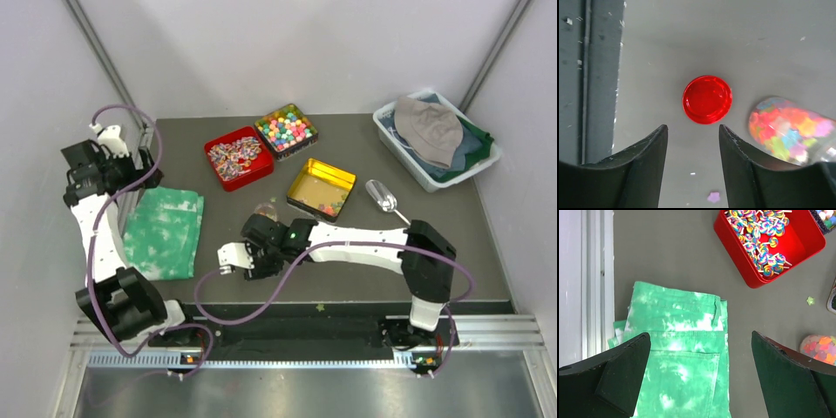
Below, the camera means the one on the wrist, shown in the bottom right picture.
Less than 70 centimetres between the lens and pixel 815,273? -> yep
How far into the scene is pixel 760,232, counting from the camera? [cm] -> 40.2 centimetres
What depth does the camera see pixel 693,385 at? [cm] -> 33.1 centimetres
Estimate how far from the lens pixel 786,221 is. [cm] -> 41.8 centimetres
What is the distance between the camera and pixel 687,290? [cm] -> 37.6 centimetres
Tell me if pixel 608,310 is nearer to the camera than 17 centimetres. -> nope
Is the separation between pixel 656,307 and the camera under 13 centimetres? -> nope
